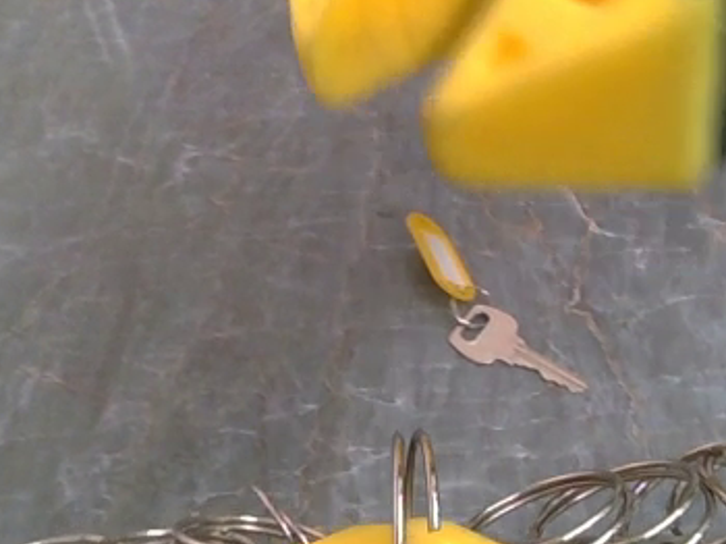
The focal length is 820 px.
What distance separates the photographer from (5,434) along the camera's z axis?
289 mm

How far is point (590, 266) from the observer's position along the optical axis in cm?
33.4

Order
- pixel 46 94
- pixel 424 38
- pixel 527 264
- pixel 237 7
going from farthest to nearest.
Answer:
pixel 237 7 > pixel 46 94 > pixel 527 264 > pixel 424 38

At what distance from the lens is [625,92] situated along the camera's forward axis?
101 millimetres

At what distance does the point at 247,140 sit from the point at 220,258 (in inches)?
3.15

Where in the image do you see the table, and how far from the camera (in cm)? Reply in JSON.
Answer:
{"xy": [46, 177], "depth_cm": 38.5}

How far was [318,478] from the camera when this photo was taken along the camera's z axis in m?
0.272

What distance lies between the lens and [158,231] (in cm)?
35.8

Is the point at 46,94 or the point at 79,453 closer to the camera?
the point at 79,453

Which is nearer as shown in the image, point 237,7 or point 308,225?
point 308,225

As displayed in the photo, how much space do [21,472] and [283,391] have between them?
0.092m

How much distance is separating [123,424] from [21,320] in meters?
0.070

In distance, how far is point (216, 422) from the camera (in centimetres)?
28.9

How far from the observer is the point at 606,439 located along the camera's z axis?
278 millimetres

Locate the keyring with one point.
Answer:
(668, 499)

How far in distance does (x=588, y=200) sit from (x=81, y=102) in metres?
0.261

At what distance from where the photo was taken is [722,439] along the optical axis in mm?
275

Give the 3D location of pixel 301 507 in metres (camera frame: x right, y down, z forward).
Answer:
(-0.020, 0.076, 0.266)

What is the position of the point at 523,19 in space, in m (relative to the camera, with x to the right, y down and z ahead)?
(0.020, -0.032, 0.102)
